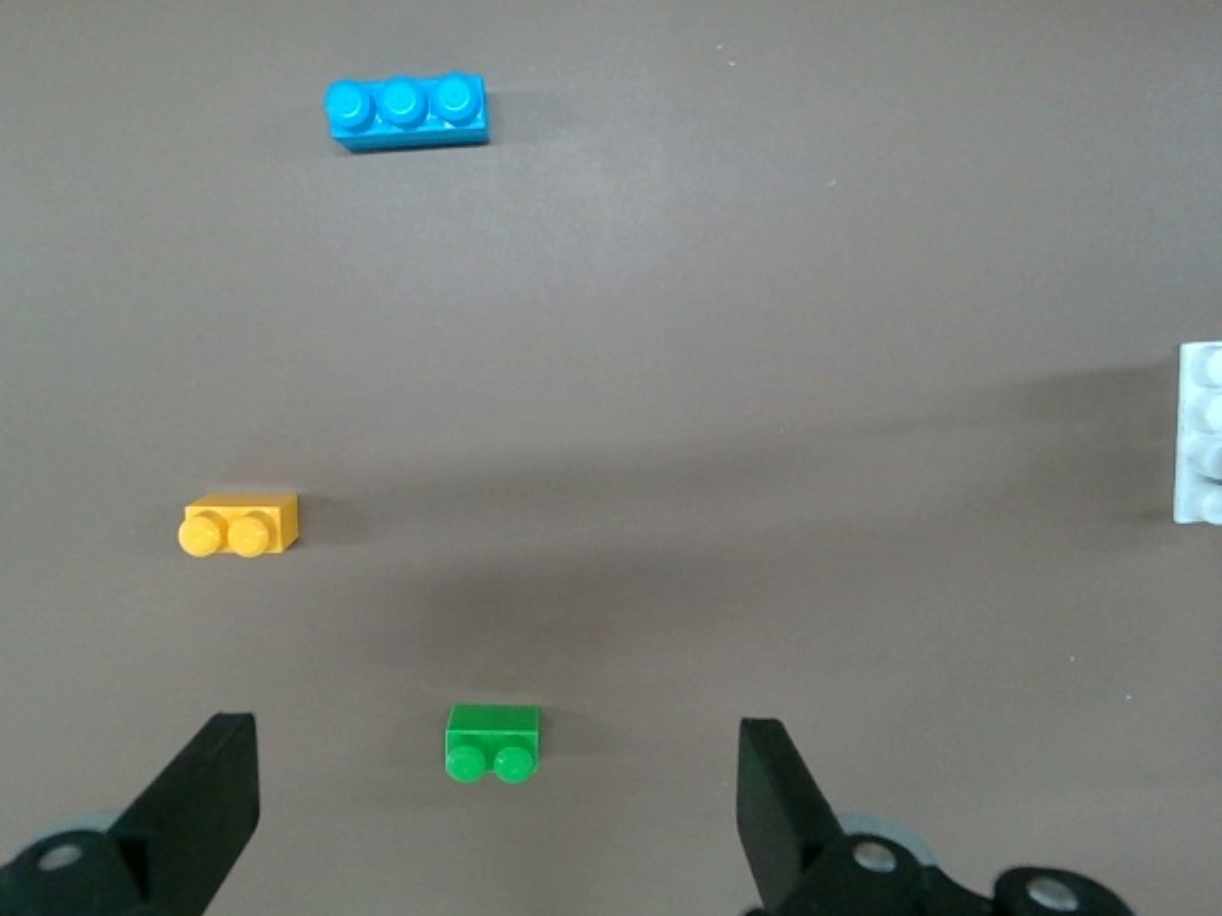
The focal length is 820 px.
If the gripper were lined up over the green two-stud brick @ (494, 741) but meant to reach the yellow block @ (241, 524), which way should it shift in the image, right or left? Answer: Left
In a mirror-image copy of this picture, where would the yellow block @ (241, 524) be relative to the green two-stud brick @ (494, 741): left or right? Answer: Right
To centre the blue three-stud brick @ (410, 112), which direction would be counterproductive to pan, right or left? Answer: Right
